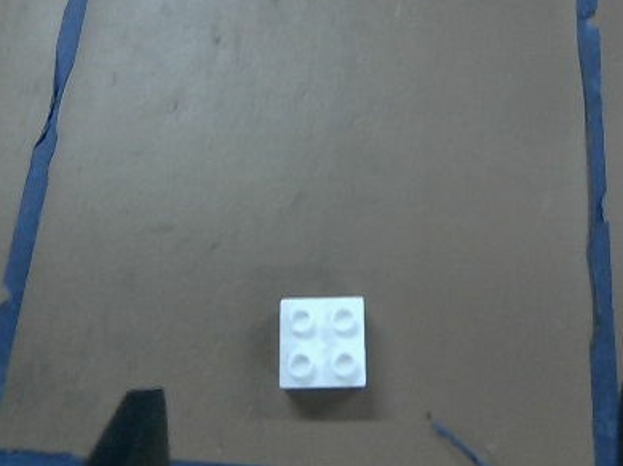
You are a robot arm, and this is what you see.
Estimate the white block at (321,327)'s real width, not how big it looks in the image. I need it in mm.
roughly 31 millimetres
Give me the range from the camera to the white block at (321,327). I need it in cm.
27.3 centimetres from the camera.
